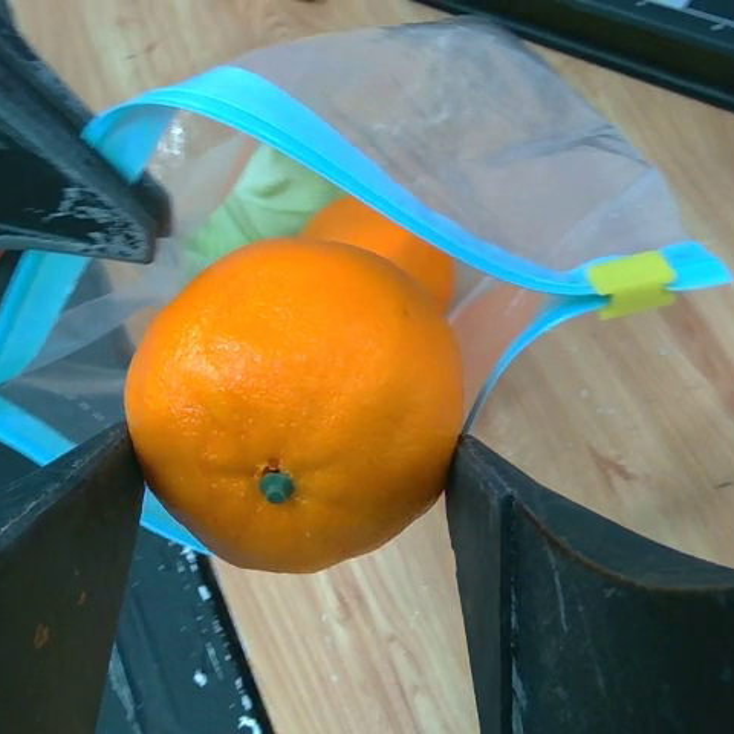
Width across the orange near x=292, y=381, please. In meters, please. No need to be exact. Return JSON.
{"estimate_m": 0.07}
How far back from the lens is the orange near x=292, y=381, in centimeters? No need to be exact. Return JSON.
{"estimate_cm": 12}
